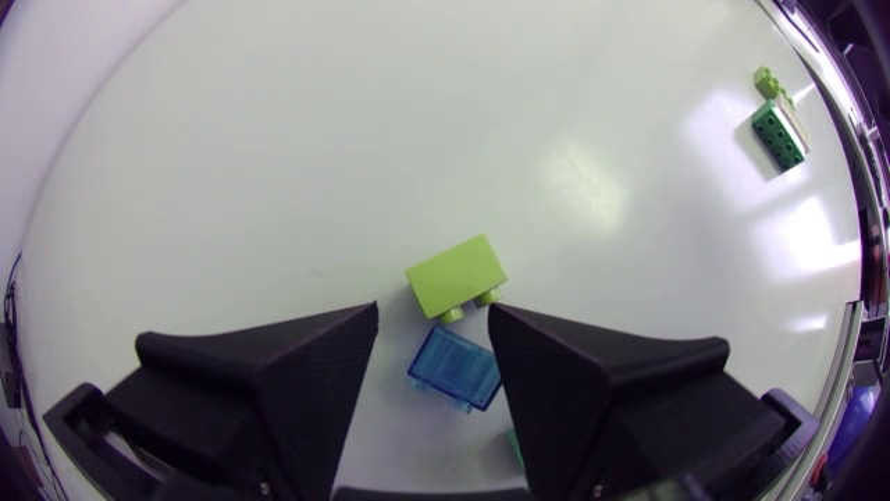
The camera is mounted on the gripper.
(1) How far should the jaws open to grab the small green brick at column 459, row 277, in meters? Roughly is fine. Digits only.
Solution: 0.02
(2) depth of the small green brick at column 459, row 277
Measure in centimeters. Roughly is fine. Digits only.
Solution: 11
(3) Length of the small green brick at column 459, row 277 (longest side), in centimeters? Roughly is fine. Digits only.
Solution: 3
